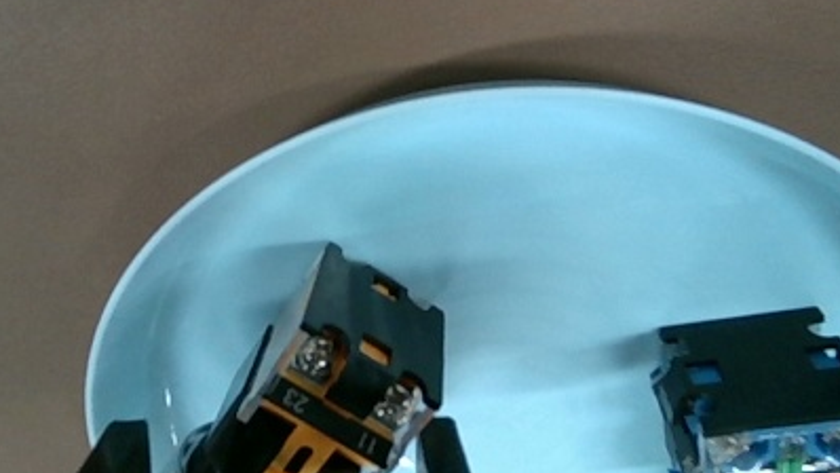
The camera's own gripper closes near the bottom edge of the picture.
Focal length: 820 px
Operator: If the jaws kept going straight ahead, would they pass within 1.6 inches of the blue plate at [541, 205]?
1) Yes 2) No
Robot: 2) No
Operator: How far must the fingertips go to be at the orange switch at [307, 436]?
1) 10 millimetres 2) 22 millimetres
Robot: 2) 22 millimetres
